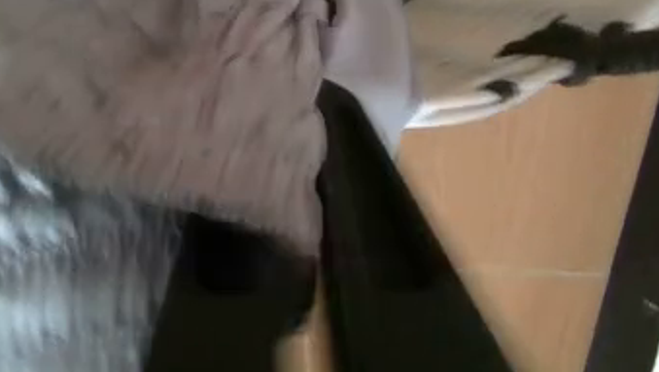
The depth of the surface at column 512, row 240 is 87.0 centimetres.
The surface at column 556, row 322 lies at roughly 95.6 centimetres from the camera.
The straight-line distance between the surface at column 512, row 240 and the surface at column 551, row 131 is 15.0 centimetres.
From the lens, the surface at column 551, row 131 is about 82.2 centimetres away.
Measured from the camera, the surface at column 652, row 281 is 91.1 centimetres away.
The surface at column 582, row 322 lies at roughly 97.5 centimetres from the camera.
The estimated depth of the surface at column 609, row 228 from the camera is 91.9 centimetres.
